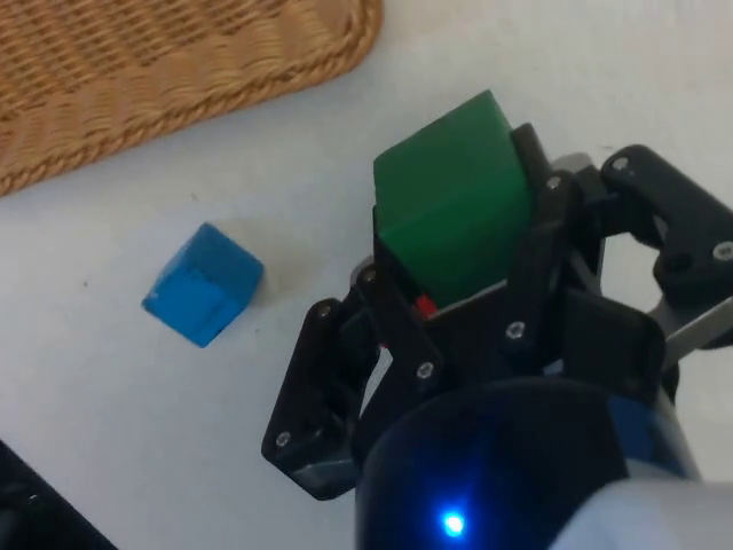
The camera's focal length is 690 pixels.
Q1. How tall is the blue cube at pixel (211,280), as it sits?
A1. 0.049 metres

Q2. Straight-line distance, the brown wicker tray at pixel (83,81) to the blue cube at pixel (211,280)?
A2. 0.132 metres

